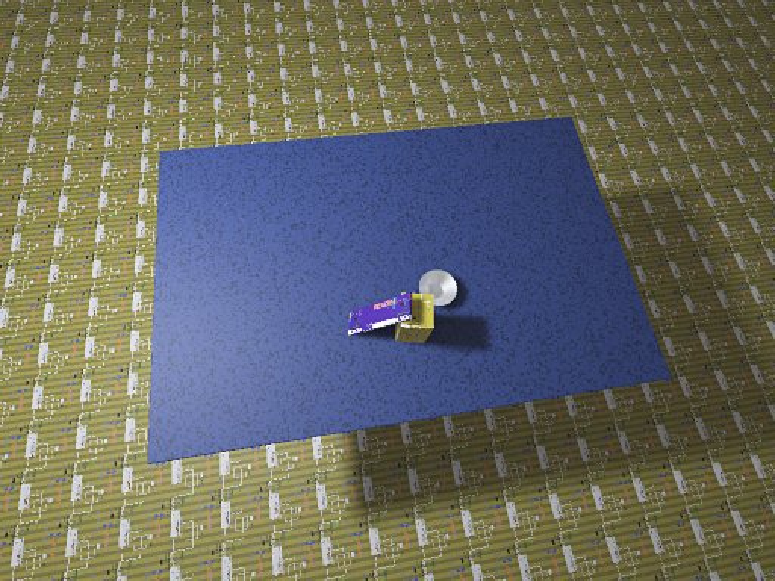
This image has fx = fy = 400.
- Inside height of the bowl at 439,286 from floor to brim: 3 centimetres
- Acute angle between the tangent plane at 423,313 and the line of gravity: 90 deg
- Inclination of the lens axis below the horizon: 70 deg
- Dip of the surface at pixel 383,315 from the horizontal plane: 53 deg
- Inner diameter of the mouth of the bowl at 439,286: 9 centimetres
